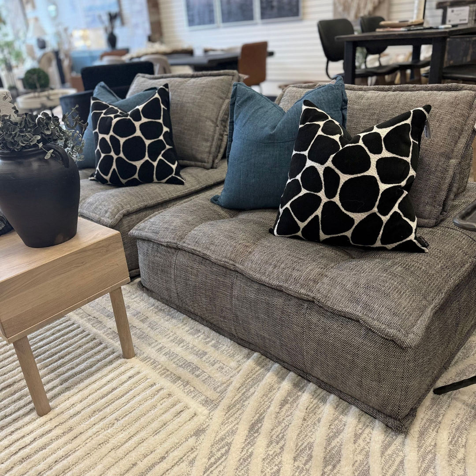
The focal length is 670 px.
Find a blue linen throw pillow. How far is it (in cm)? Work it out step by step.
Position in the image: (267, 143)
Edges: (220, 205), (339, 76)
Span in pixels = sqrt((339 - 220)^2 + (205 - 76)^2) = 176 px
True span: about 66.1 cm
Depth = focal length * true span / span in pixels = 670 * 66.1 / 176 = 251.6 cm
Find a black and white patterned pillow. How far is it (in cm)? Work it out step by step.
Position in the image: (353, 183)
Edges: (269, 230), (419, 147)
Span in pixels = sqrt((419 - 269)^2 + (230 - 147)^2) = 171 px
True span: about 56.6 cm
Depth = focal length * true span / span in pixels = 670 * 56.6 / 171 = 221.8 cm
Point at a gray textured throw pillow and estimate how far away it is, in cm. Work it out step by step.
Position in the image: (196, 112)
Edges: (180, 74), (216, 165)
Span in pixels = sqrt((216 - 180)^2 + (165 - 74)^2) = 98 px
True span: about 45.0 cm
Depth = focal length * true span / span in pixels = 670 * 45.0 / 98 = 307.7 cm
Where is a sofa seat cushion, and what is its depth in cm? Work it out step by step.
Position in the image: (142, 202)
Edges: (83, 217), (226, 172)
Span in pixels = sqrt((226 - 83)^2 + (217 - 172)^2) = 150 px
True span: about 63.4 cm
Depth = focal length * true span / span in pixels = 670 * 63.4 / 150 = 283.2 cm
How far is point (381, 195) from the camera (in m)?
2.179
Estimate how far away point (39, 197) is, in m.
2.118
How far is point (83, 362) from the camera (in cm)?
240.4
